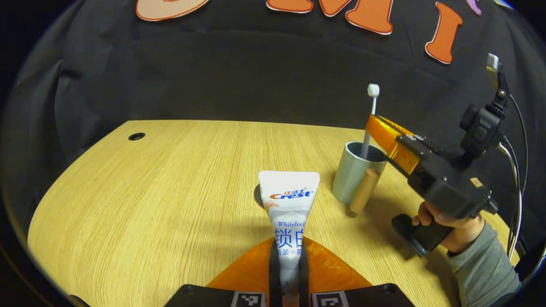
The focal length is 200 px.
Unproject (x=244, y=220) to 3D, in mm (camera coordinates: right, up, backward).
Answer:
(-48, -125, -297)

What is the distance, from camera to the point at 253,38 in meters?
0.463

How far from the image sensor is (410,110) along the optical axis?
53.4cm

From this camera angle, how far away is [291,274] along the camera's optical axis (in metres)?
0.096

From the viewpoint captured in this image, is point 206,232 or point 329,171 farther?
point 329,171

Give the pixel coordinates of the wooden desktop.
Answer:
(155,201)

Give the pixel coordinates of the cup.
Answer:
(357, 171)

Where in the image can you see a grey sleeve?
(484, 271)

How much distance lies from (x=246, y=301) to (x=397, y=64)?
0.717 m

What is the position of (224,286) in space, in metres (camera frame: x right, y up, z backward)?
(-0.027, -0.076, -0.074)

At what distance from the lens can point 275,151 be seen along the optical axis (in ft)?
1.648

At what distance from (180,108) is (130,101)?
0.225 metres

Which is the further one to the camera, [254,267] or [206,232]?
[206,232]

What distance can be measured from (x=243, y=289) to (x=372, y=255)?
25.8cm

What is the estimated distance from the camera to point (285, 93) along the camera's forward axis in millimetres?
566

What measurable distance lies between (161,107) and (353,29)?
2.216 feet

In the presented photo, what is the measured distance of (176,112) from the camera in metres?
0.586

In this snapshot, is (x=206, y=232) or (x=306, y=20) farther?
(x=306, y=20)

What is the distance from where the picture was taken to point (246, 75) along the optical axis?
0.528 metres

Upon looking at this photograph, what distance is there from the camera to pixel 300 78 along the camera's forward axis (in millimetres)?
537
